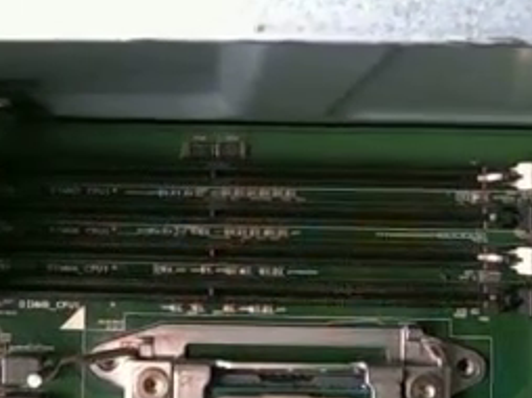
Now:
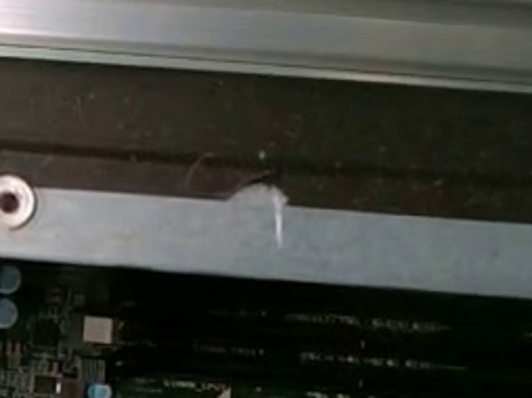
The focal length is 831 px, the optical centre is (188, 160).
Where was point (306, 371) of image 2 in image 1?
[159, 284]
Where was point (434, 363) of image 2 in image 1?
[287, 268]
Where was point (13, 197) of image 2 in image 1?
out of view
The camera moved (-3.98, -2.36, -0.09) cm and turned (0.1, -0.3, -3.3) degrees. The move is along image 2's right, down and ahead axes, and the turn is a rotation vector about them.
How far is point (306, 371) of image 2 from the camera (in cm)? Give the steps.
In image 1: (159, 284)
Lens distortion: small
Corrected for the turn = (159, 284) rotated by (-0.1, 0.3, 3.3) degrees = (156, 284)
Parallax in x = 156 - 306 = -150 px
Pixels from centre = 156 - 188 = -32 px
Depth = (focal length × move right - pixels from centre × move ahead) / parallax = (831 × (-3.98) - (-32) × (-0.09)) / (-150) = (-3307.38 - 2.88) / (-150) = -3310.26 / (-150) = 22.1 cm
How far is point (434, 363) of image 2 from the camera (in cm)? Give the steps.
In image 1: (287, 268)
Lens distortion: small
Corrected for the turn = (287, 268) rotated by (-0.1, 0.3, 3.3) degrees = (285, 275)
Parallax in x = 285 - 434 = -149 px
Pixels from centre = 285 - 188 = 97 px
Depth = (focal length × move right - pixels from centre × move ahead) / parallax = (831 × (-3.98) - 97 × (-0.09)) / (-149) = (-3307.38 - (-8.73)) / (-149) = -3298.65 / (-149) = 22.1 cm
